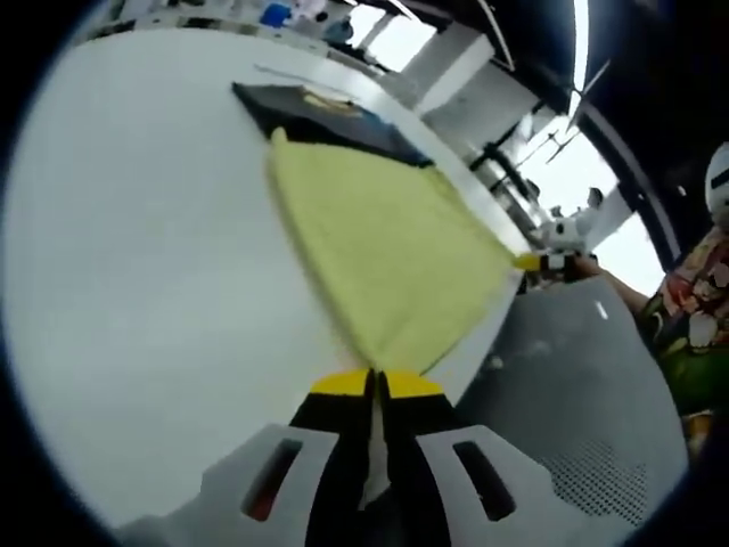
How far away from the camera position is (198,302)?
0.095 meters

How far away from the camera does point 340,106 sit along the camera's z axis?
0.366m

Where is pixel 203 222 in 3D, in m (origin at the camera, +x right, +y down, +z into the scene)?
(-0.102, -0.027, 0.117)

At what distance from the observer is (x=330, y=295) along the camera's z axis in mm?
147

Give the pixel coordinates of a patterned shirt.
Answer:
(696,296)

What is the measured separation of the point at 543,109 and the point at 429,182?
5.034 metres

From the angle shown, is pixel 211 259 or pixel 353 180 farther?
pixel 353 180

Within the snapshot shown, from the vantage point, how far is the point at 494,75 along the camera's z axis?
3247 mm

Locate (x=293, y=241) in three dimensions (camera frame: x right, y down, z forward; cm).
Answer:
(-5.3, -1.7, 15.3)

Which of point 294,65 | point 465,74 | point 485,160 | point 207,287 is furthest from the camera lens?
point 465,74

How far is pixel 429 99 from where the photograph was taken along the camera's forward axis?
11.749ft

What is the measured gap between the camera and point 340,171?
9.03 inches

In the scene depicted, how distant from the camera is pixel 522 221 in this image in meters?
2.077

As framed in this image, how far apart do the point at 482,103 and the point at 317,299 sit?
17.180 feet

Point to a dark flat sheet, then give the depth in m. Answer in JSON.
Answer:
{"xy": [330, 120], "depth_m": 0.292}

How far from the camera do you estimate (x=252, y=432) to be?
78mm

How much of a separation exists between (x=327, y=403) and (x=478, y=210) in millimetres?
526

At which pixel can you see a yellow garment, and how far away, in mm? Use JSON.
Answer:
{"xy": [387, 239], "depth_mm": 210}

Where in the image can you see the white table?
(137,285)

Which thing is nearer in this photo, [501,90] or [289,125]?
[289,125]

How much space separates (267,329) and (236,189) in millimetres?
103
